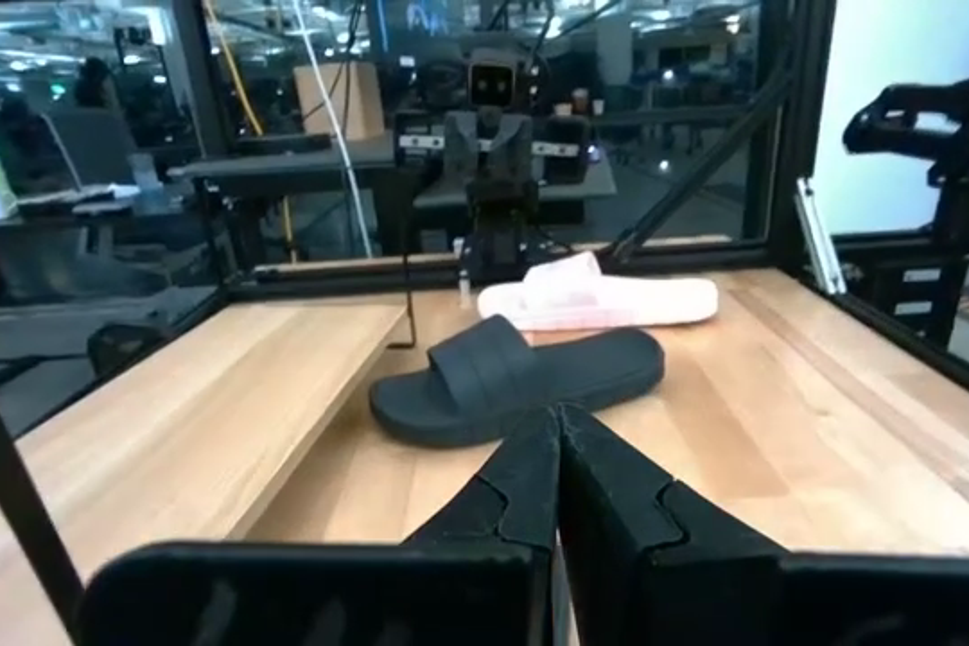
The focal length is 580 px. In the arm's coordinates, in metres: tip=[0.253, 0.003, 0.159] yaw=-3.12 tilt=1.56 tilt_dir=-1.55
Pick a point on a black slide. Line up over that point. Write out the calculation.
Black slide: pixel (515, 381)
Where the gripper would land: below the image
Error right in the image ≈ -0.009 m
Error up in the image ≈ 0.282 m
Image right, in the arm's axes = (cos(yaw), sin(yaw)) = (cos(-3.12), sin(-3.12)) = (-1.000, -0.022)
Image up, in the arm's axes = (-sin(yaw), cos(yaw)) = (0.022, -1.000)
Move = error right × image right + error up × image up = -0.009 × (-1.000, -0.022) + 0.282 × (0.022, -1.000) = (0.015, -0.282) m
New position = tip + move = (0.253, 0.003) + (0.015, -0.282) = (0.268, -0.279) m
Length of the move = √(0.015² + (-0.282)²) = 0.282 m
Lined up already (within 0.02 m)? 0.282 ≥ 0.02, so no
